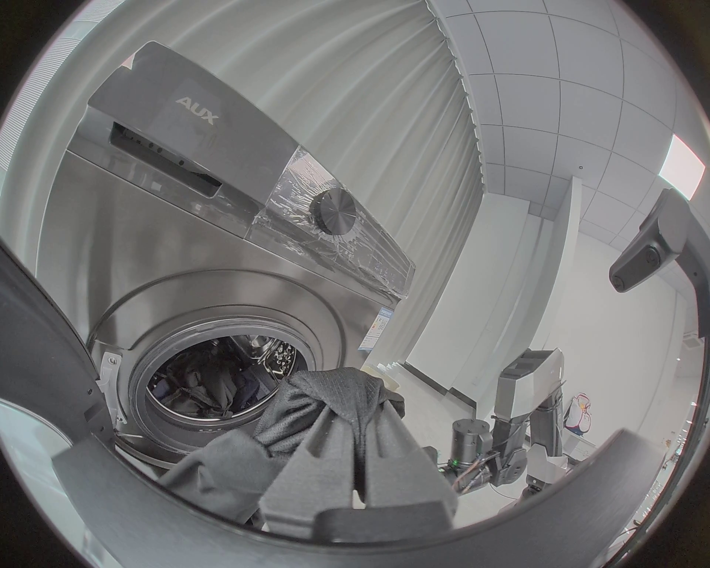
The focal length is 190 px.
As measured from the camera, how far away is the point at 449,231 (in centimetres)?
188.1

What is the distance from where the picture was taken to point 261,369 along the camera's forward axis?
568 mm

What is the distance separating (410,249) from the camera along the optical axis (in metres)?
1.47

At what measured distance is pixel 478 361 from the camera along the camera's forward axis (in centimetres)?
205.7

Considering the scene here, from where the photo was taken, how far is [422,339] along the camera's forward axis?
2.43 m

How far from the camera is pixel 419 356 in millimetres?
2386

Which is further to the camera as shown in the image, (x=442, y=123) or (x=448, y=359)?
(x=448, y=359)

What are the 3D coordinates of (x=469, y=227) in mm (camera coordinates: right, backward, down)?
(1563, -2339, -766)

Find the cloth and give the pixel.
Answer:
(333, 407)

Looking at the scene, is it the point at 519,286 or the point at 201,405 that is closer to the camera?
the point at 201,405

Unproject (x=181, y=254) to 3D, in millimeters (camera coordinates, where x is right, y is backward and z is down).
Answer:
(-166, -144, -28)

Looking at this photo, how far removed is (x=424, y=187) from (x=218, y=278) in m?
1.45

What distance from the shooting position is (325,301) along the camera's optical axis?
0.30 m

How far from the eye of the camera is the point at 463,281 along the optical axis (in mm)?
2341

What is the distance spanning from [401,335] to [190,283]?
2.10 m

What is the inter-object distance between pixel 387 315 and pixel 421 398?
70.80 inches

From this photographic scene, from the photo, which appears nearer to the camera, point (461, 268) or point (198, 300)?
point (198, 300)

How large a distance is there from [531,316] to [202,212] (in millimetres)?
2917
